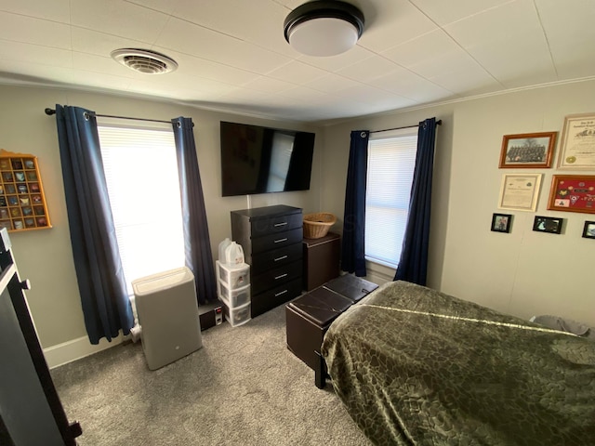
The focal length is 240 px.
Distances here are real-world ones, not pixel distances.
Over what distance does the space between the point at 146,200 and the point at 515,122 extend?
3.30 m

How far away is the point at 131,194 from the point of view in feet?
7.16

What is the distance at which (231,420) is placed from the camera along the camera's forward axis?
1.56m

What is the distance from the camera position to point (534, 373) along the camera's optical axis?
121 cm

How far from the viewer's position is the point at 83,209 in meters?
1.86

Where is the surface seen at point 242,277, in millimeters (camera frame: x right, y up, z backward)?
(-588, -578, -2521)

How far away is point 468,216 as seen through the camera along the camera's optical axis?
229cm

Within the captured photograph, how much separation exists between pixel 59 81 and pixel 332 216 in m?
2.98

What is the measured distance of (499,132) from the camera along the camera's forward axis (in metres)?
2.04

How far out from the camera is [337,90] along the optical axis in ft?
6.38

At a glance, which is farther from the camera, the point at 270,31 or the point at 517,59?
the point at 517,59

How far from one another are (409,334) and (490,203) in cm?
150

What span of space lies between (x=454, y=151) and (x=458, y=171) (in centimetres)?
20

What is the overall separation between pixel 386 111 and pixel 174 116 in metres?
2.29

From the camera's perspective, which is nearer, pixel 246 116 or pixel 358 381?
pixel 358 381

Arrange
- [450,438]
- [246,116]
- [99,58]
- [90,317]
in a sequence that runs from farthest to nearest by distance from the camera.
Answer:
[246,116] > [90,317] > [99,58] > [450,438]

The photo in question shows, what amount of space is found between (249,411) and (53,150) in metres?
2.41

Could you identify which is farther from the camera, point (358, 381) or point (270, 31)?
point (358, 381)

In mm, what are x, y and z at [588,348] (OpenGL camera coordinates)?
(1643, -713, -1343)

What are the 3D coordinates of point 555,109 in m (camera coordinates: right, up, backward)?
(1.92, 0.85, -1.77)

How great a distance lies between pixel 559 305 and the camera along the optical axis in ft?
6.21

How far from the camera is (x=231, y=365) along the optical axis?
2004mm

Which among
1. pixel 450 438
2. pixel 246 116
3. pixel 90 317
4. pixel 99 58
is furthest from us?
pixel 246 116
